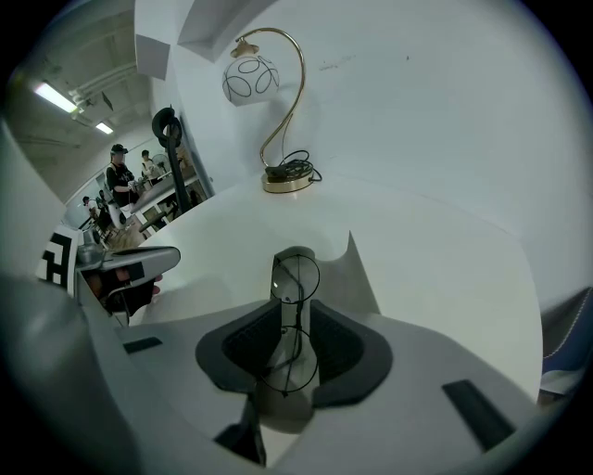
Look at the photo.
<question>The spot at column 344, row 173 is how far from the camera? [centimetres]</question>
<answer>about 35.7 cm</answer>
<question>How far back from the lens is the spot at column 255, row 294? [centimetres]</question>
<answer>about 15.9 cm</answer>
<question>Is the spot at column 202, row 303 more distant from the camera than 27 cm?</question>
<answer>no</answer>
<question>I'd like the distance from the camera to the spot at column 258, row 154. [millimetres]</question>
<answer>about 557 mm</answer>
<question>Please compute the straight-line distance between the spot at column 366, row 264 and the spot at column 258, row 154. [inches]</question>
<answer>about 24.2 in</answer>
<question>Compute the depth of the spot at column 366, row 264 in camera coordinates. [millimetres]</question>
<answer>about 165 mm</answer>
